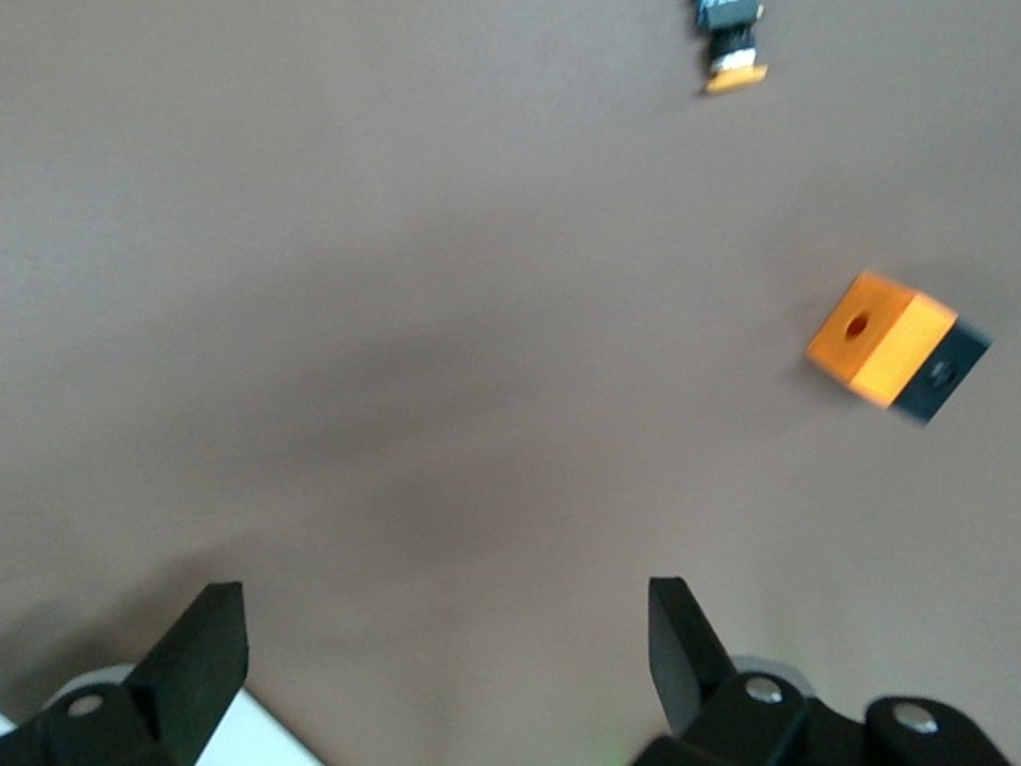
### the cube how wide
Round it.
For the cube, the width is 10 cm.

### What is the distance between the camera and the cube? Round it.
Measured from the camera, the cube is 45 cm away.

